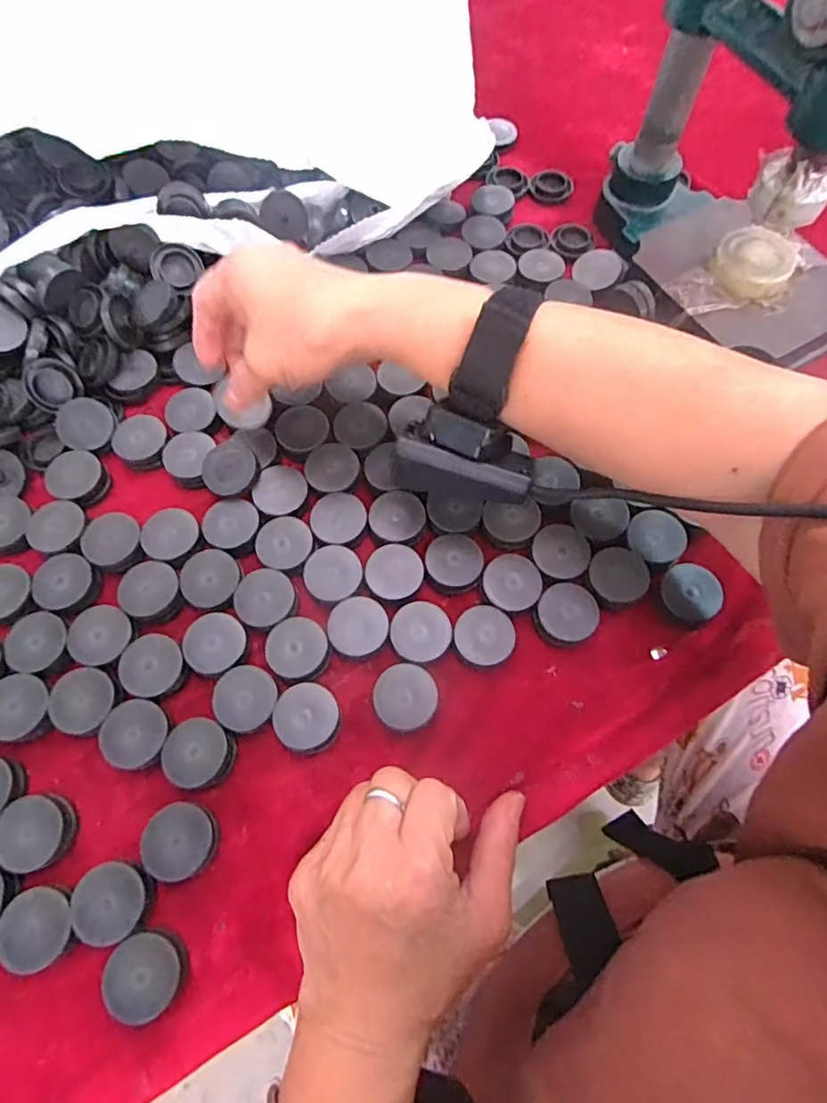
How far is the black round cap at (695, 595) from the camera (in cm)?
31.8
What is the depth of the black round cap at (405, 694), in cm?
29.9
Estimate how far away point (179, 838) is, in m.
0.269
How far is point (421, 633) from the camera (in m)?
0.305
